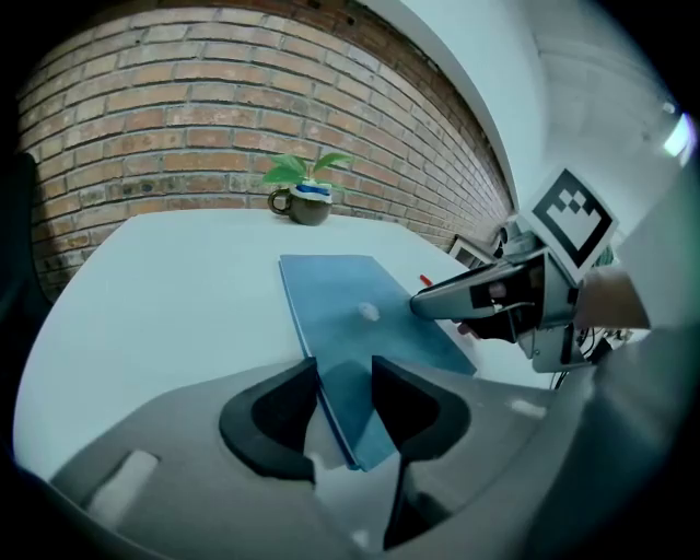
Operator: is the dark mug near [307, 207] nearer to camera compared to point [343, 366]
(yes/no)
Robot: No.
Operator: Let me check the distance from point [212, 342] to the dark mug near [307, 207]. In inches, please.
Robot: 11.0
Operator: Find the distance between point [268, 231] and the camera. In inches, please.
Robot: 10.5
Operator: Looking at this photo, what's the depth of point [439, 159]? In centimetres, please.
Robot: 64.2
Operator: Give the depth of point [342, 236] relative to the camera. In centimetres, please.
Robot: 33.4
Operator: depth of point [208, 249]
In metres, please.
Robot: 0.178
